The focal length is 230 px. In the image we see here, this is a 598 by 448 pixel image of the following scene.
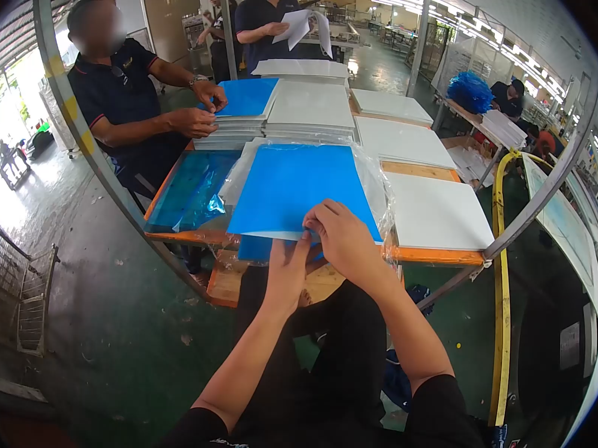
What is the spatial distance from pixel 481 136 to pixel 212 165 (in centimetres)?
322.5

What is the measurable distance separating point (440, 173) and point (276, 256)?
0.650 m

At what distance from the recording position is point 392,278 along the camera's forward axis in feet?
0.959

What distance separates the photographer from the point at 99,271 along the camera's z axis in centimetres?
111.2

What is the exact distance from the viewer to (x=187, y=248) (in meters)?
0.944

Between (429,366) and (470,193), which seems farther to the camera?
(470,193)

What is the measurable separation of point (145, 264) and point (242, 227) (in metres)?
1.299

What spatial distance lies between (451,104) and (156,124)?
200.3 cm

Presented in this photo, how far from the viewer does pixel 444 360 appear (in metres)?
0.276

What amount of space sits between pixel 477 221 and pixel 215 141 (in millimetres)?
857

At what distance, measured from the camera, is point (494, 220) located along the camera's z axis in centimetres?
64.5

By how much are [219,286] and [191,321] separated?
10.86 inches

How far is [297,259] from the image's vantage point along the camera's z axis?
0.321m

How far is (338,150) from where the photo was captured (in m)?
0.593

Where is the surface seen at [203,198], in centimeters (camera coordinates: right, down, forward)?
(-25.2, -6.8, 56.8)

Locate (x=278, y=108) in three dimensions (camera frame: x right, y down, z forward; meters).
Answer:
(-0.118, -0.708, 1.272)

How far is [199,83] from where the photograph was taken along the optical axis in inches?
21.62

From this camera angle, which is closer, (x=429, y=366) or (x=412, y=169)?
(x=429, y=366)

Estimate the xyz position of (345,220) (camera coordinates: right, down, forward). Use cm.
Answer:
(6.3, -0.5, 30.4)

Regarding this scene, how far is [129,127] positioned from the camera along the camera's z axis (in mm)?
495
